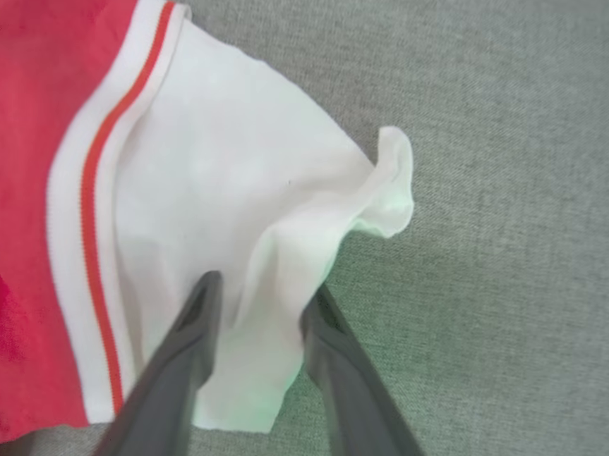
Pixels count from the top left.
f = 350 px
Point column 478, row 41 nearer to the lens than point column 321, row 333? (yes/no) Answer: No
Point column 356, row 299 nearer to the lens than point column 463, row 1? (yes/no) Answer: Yes
How much distance separates the camera from point column 466, row 167 in m? Leave out the unit. Answer: 0.138
Need depth of point column 466, row 379 from the camera. I need it in m. Leave out the unit. Answer: 0.130
Find the depth of point column 7, row 99. I need it in m. Leave out the unit. Answer: 0.108
